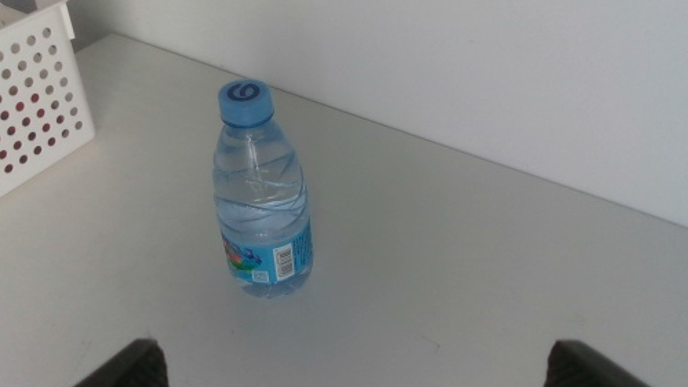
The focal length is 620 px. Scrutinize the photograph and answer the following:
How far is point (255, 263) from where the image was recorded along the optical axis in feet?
1.417

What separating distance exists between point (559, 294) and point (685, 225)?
0.468 feet

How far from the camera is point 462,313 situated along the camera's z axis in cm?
45.9

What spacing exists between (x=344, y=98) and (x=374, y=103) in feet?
0.117

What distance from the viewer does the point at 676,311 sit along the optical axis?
46.1cm

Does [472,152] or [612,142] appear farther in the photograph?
[472,152]

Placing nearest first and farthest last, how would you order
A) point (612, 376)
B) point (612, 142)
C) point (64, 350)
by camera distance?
point (612, 376)
point (64, 350)
point (612, 142)

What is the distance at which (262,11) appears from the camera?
625mm

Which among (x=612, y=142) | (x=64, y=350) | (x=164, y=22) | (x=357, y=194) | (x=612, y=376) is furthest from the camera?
(x=164, y=22)

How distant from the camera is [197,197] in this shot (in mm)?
561

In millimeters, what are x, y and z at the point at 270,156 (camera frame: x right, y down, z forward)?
(-46, -24, 393)

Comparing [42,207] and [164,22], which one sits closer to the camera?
[42,207]

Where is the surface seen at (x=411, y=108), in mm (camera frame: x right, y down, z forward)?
(64, -81, 601)

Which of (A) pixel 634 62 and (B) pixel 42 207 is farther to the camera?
(B) pixel 42 207

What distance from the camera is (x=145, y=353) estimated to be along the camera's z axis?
0.105 m

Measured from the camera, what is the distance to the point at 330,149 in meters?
0.617

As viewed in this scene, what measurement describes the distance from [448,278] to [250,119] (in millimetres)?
208

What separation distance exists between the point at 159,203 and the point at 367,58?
0.771ft

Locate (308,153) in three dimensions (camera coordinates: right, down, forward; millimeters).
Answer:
(-35, -39, 613)

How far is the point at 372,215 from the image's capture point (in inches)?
21.33

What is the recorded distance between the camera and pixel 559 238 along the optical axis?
0.519 metres

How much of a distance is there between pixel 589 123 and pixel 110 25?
1.868 feet

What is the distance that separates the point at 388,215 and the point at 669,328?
0.740ft
